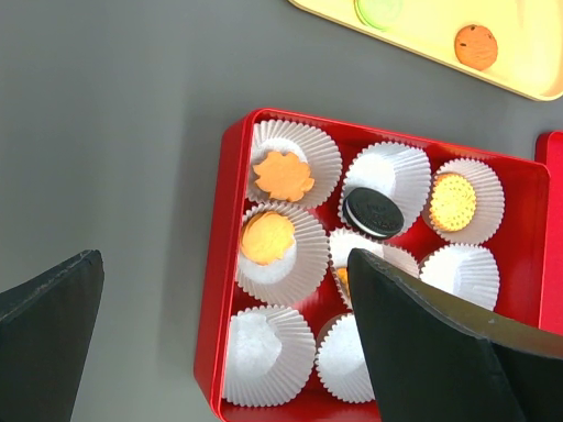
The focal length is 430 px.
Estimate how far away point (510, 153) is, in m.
0.39
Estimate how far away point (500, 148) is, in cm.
39.1
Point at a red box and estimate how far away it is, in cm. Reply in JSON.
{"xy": [517, 247], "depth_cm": 34.3}
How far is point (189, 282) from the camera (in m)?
0.32
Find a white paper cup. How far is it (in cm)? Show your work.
Location: (271, 355)
Edges: (266, 405), (274, 307)
Size in the image = √((274 − 266)² + (405 − 307)²) = 98 px
Real size ≈ 7.0 cm
Distance from the camera = focal length × real size / size in the image = 430 × 7.0 / 98 = 30.7 cm
